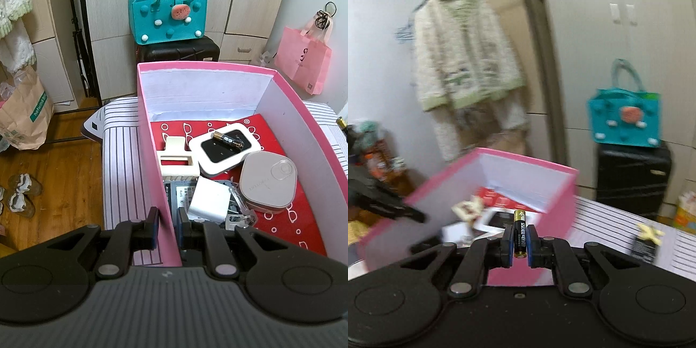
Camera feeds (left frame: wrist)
Under 28 centimetres from the camera, the plain white cube-ish charger located at 209,201?
Yes
How far into the scene is the flat phone battery located at 179,194, counting from the camera? Use centimeters.
23.0
How far is the surface at 191,139 from me, looking through this camera? Use centimeters.
27.4
Give the 3D distance separating the surface at 13,230 and the plain white cube-ish charger located at 209,201. Use centimeters.
106.6
Which sits in front relative to the camera, the surface at 153,255 or the surface at 46,110?
surface at 153,255
The surface at 92,159 or the surface at 131,143: which one is nearer the camera?
surface at 131,143
What's the distance from my viewpoint to the surface at 13,230? Use centimeters.
76.6
